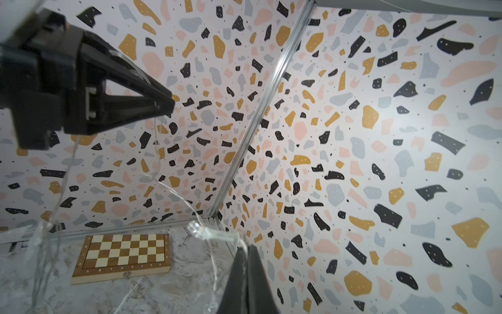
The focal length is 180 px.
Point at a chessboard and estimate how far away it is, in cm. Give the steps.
Pixel: (114, 256)
Edge pixels: (116, 234), (122, 277)
Size in pixels = √((122 - 116)² + (277 - 234)²) = 43 px
Real size ≈ 12.7 cm
Distance = focal length · real size / size in pixels = 180 · 12.7 / 43 = 53.2 cm
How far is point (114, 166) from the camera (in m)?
0.58
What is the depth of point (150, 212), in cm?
73.4
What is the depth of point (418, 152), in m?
0.41
